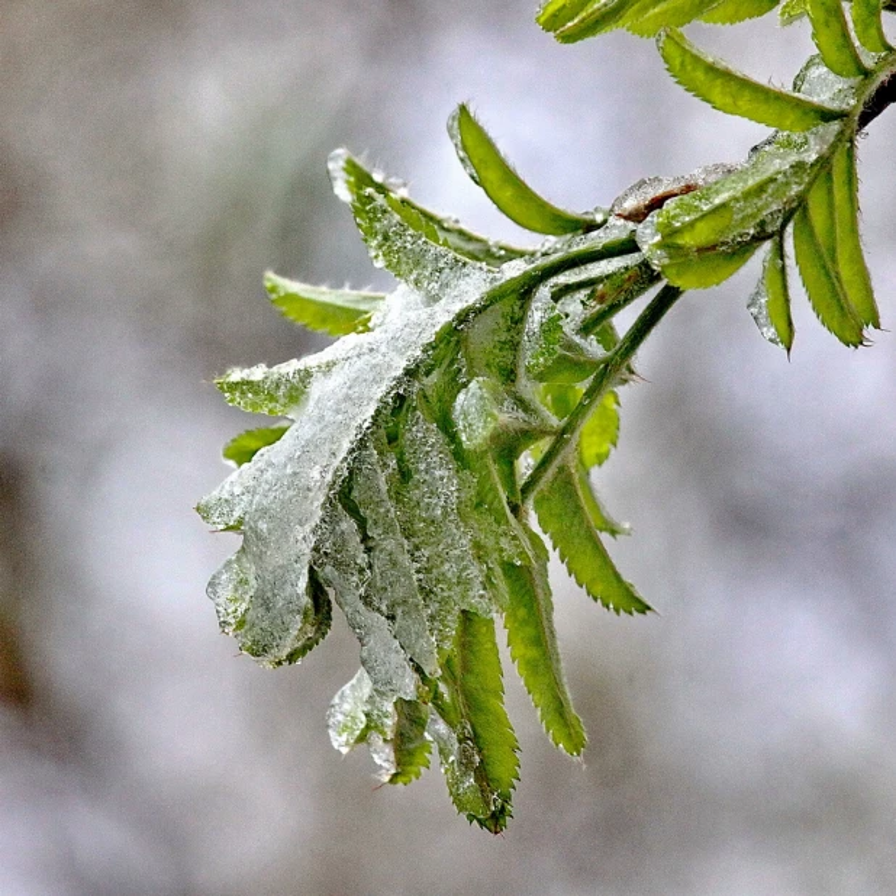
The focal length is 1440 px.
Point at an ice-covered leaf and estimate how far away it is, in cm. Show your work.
Location: (540, 648)
Edge pixels: (528, 532), (569, 753)
Size in pixels = sqrt((569 - 528)^2 + (753 - 532)^2) = 225 px
Physical size ≈ 2.0 cm
Distance = focal length * physical size / size in pixels = 1440 * 2.0 / 225 = 12.8 cm
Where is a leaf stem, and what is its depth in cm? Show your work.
Location: (599, 386)
Edge pixels: (524, 502), (672, 287)
Size in pixels = sqrt((672 - 524)^2 + (502 - 287)^2) = 261 px
Physical size ≈ 2.4 cm
Distance = focal length * physical size / size in pixels = 1440 * 2.4 / 261 = 13.2 cm
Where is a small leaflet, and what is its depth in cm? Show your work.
Location: (477, 727)
Edge pixels: (466, 611), (486, 828)
Size in pixels = sqrt((486 - 466)^2 + (828 - 611)^2) = 218 px
Physical size ≈ 1.9 cm
Distance = focal length * physical size / size in pixels = 1440 * 1.9 / 218 = 12.6 cm
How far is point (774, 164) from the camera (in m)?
0.12
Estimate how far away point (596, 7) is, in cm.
12.5
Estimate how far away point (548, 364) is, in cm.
12.5
